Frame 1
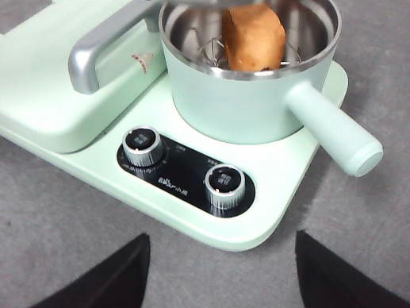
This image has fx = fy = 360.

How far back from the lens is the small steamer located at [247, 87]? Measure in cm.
About 27.8 centimeters
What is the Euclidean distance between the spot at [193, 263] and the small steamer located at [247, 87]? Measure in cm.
About 16.3 centimeters
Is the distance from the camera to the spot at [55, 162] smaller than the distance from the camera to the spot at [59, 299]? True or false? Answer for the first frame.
False
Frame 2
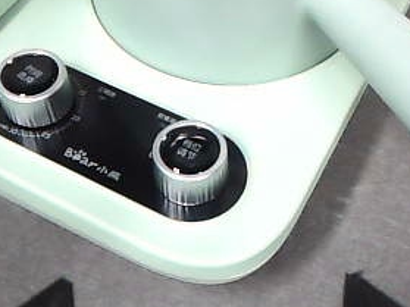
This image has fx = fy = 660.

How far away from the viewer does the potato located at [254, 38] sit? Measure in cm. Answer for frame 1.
About 30.3 centimeters
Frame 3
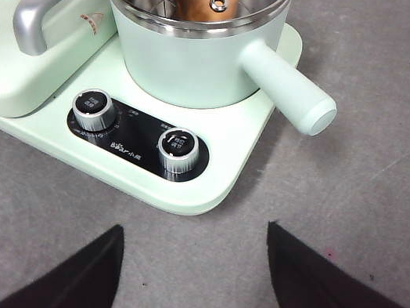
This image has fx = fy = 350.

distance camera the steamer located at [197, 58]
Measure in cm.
About 27.6 centimeters
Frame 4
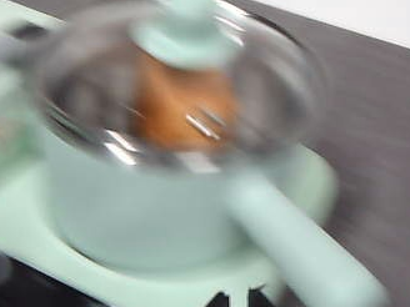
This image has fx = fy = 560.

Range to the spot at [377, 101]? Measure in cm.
About 56.8 centimeters
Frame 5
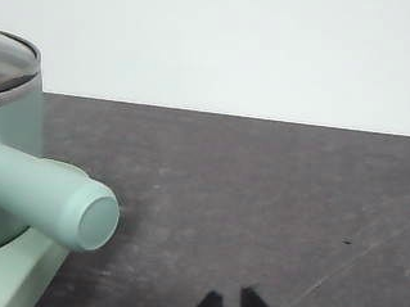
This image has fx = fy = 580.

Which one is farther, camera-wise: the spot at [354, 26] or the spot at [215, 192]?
The spot at [354, 26]
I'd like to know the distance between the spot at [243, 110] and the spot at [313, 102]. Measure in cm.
About 8.7 centimeters
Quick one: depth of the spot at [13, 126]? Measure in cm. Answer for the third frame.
About 30.9 centimeters
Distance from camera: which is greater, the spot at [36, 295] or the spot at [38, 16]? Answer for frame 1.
The spot at [38, 16]
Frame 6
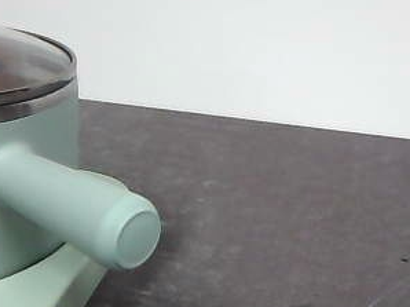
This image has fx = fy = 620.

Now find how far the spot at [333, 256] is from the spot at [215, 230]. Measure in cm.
About 9.4 centimeters
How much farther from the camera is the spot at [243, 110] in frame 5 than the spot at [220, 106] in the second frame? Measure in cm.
40.7 centimeters
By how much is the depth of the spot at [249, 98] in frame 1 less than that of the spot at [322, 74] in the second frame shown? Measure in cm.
4.9 centimeters
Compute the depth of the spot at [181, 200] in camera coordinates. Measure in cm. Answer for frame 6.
About 52.8 centimeters
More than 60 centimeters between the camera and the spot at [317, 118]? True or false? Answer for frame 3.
False
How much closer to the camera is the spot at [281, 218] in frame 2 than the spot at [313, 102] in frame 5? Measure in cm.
42.2 centimeters
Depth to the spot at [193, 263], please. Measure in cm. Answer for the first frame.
About 32.1 centimeters
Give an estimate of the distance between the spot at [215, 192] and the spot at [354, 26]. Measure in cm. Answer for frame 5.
About 28.4 centimeters
